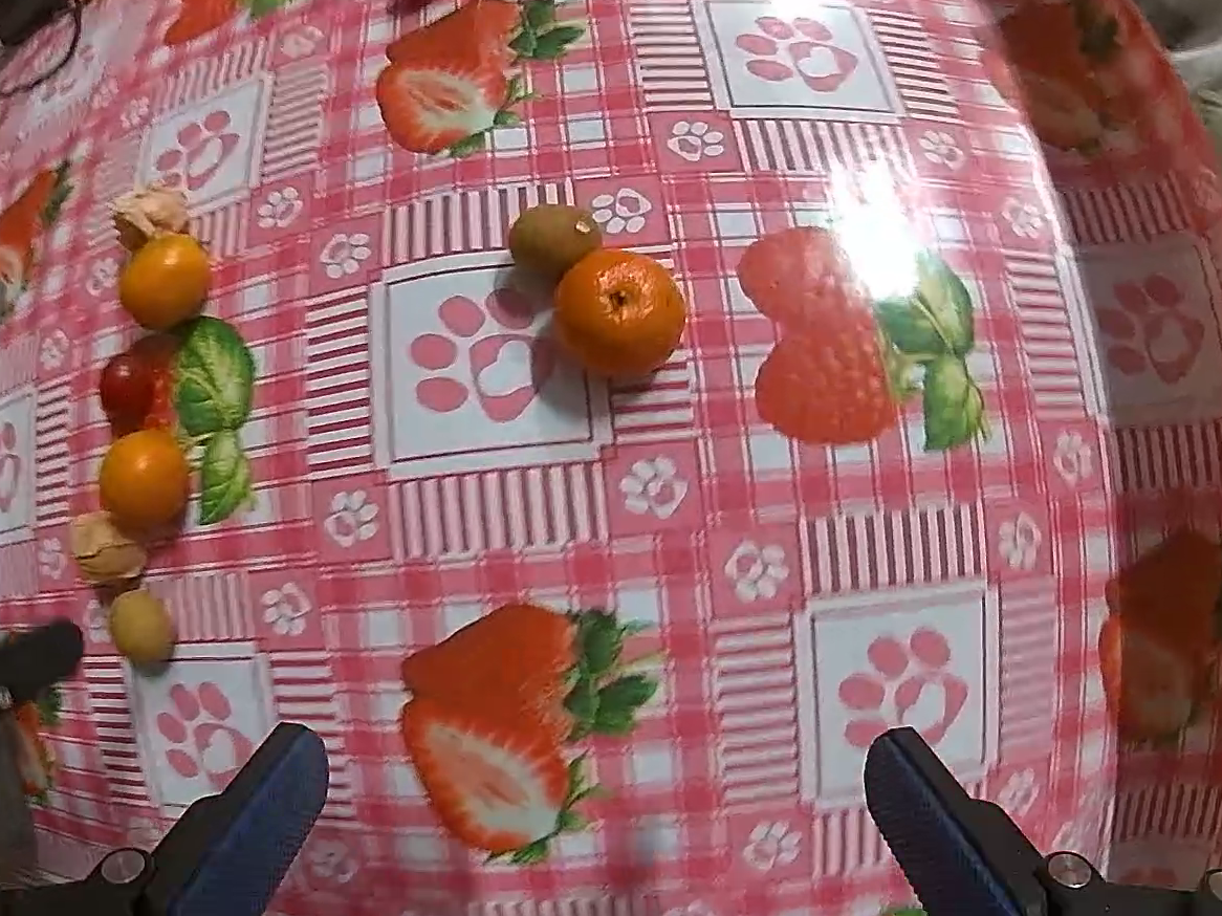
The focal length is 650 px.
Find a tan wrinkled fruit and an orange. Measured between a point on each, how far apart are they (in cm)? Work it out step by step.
Tan wrinkled fruit: pixel (105, 552), depth ~ 18.4 cm
Orange: pixel (617, 302), depth ~ 16.5 cm
Gap in the image plane ~ 19.4 cm
Depth gap = 18.4 - 16.5 = 1.9 cm
Total distance = sqrt(gap in the image plane**2 + depth gap**2) = sqrt(19.4**2 + 1.9**2) = 19.5 cm
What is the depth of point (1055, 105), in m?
0.172
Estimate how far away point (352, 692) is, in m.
0.200
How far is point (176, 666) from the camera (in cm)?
20.5
